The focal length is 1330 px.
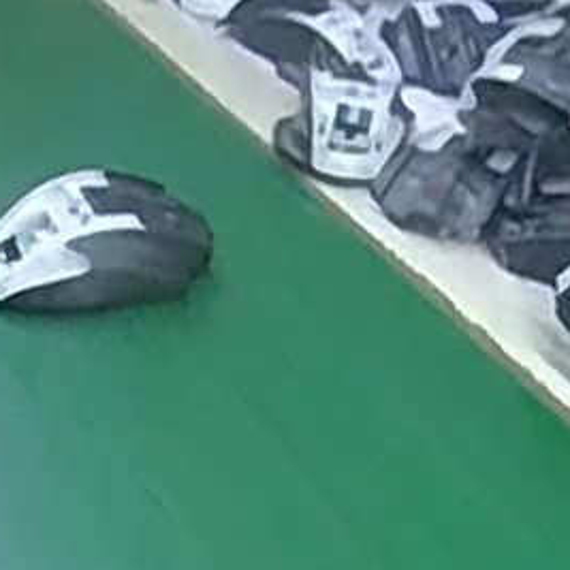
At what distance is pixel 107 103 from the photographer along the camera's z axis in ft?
2.672

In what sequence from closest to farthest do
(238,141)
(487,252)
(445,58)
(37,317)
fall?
(37,317) → (487,252) → (238,141) → (445,58)

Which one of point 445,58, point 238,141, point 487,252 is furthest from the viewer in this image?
point 445,58

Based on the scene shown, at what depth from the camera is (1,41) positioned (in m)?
0.829

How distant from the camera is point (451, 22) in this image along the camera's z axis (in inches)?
35.17

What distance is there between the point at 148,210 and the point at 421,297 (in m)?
0.142

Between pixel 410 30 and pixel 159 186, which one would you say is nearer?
pixel 159 186

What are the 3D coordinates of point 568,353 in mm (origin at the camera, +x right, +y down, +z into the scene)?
(132, 32, 637)

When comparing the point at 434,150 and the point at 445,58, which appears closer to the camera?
the point at 434,150

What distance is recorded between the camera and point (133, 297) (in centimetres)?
63.3

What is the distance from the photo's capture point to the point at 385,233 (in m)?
0.711

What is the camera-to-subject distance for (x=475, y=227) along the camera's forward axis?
71.0 cm

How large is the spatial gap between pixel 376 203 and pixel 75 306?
18.9 cm

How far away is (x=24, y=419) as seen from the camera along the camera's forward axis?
57.3cm

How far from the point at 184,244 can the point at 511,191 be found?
17.9 centimetres

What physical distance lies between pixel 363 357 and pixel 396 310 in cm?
3.7

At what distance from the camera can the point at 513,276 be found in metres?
0.693

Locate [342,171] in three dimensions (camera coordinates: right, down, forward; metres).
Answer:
(0.032, -0.063, 0.752)

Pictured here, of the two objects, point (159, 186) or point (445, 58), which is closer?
point (159, 186)

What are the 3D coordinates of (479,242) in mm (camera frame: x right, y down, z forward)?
(101, -22, 708)

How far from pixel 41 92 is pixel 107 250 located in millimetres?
216

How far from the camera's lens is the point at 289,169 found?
0.755 metres

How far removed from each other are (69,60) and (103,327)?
264 mm
